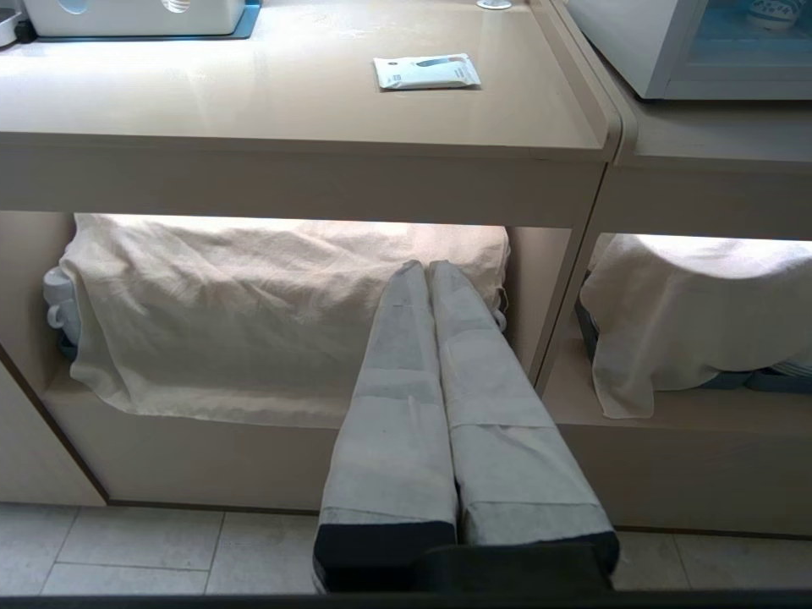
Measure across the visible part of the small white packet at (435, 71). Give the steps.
Actual size ≈ 12.0 cm
Edge pixels: (377, 75), (474, 69)
Apparent size = sqrt((474 - 377)^2 + (75 - 69)^2) = 97 px
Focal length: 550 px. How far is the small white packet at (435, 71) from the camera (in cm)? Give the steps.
Distance from the camera = focal length * actual size / apparent size = 550 * 12.0 / 97 = 68.0 cm
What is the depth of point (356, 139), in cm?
56.5
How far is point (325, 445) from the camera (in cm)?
98.3
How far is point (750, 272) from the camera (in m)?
0.81
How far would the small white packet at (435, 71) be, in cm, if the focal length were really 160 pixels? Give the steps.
Distance from the camera = focal length * actual size / apparent size = 160 * 12.0 / 97 = 19.8 cm
